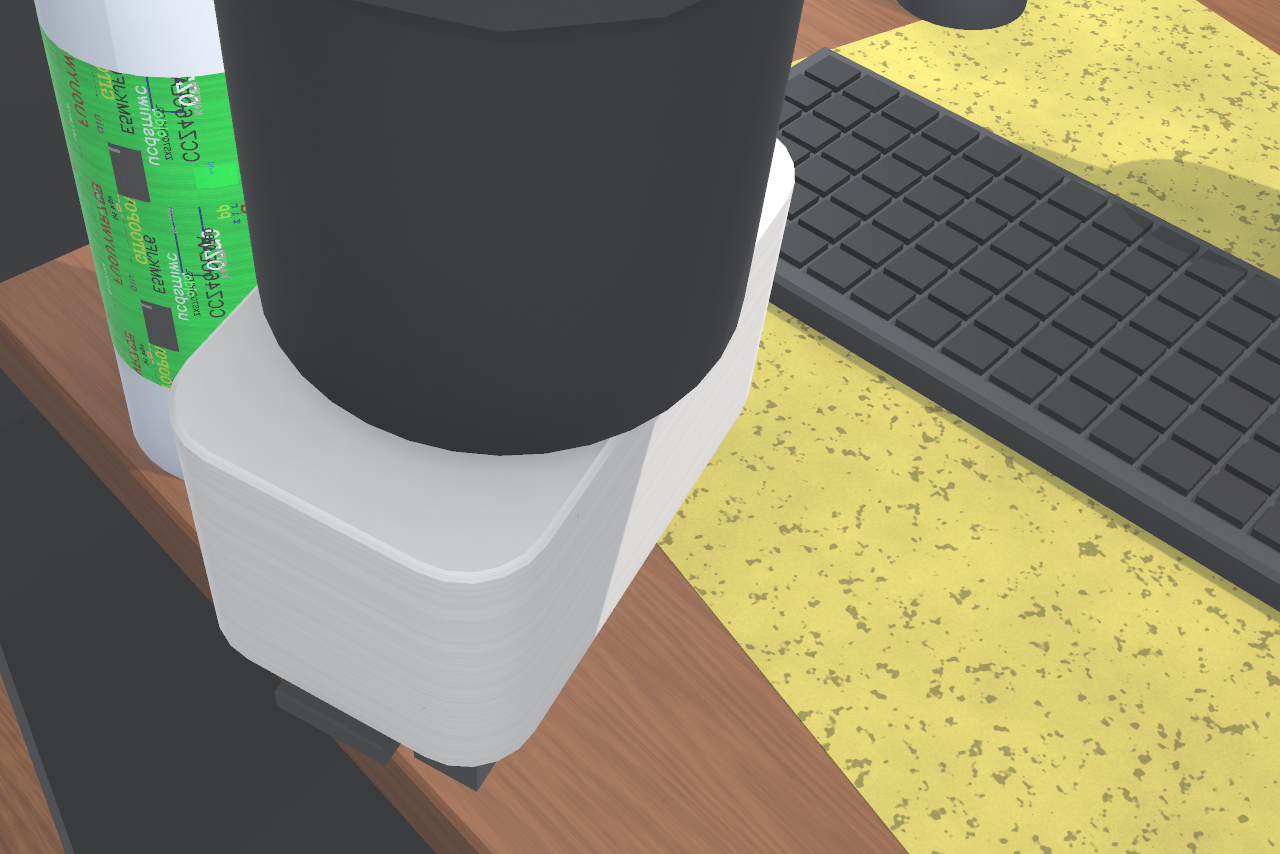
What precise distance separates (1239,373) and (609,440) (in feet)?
1.26

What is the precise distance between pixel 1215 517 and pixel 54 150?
0.46m

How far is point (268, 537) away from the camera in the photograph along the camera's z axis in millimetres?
235

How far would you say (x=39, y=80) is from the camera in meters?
0.65

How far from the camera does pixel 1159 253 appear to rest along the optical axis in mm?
603

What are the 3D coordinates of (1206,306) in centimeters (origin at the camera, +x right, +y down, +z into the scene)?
(19.5, -4.1, 58.4)

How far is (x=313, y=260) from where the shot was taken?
20.8 cm

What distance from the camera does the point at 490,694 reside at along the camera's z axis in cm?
24.6

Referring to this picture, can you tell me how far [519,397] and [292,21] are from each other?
5.9cm

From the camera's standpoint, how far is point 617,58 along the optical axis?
0.17 metres

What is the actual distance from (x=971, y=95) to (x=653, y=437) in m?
0.48

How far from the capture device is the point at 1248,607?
0.51 meters

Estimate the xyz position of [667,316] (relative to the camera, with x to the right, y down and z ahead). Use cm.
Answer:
(0.3, -1.4, 21.5)

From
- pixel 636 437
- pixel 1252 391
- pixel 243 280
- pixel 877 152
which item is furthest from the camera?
pixel 877 152

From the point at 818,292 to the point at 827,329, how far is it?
13mm

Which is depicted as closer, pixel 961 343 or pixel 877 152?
pixel 961 343

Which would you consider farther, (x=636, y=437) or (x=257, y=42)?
(x=636, y=437)

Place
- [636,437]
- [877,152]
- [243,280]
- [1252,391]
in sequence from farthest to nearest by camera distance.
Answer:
[877,152], [1252,391], [243,280], [636,437]

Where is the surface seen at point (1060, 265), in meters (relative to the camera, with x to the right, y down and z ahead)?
(0.147, -0.057, 0.595)

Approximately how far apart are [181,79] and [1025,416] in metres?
0.28

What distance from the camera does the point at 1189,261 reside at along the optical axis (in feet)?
1.99

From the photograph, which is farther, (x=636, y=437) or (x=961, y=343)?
(x=961, y=343)

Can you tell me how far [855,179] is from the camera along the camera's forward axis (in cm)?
62.4
